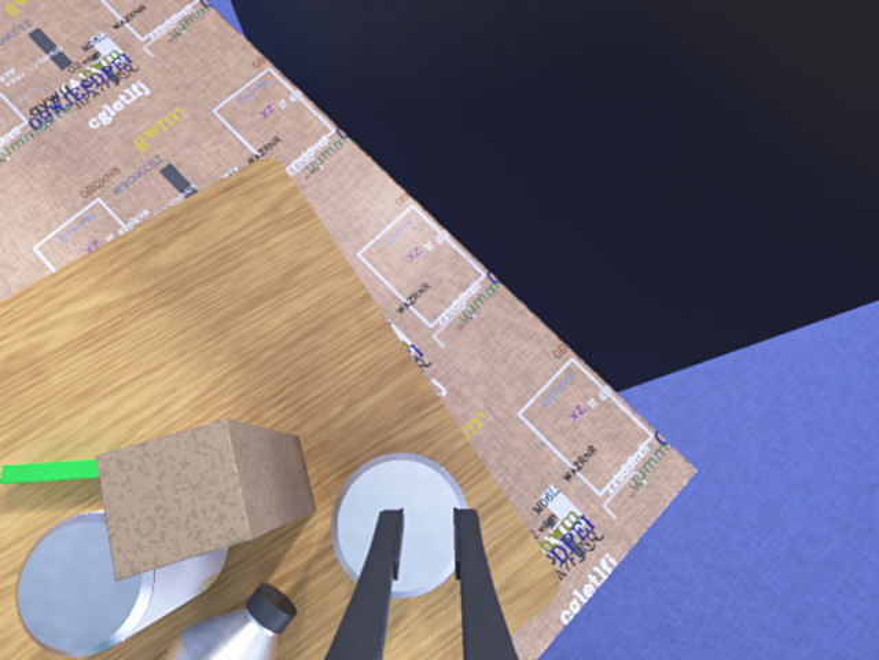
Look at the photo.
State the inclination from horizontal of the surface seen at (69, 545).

approximately 0°

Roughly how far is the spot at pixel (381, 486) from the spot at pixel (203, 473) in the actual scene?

approximately 9.3 cm

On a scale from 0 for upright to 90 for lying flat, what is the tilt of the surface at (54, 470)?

approximately 90°

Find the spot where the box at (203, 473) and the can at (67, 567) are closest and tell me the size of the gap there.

approximately 0.5 cm

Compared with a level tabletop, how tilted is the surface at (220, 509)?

approximately 0°

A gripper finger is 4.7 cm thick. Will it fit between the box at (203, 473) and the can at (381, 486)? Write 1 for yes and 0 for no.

0

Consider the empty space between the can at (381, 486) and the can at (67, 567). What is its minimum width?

approximately 8.6 cm

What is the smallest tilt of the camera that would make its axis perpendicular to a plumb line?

approximately 76°

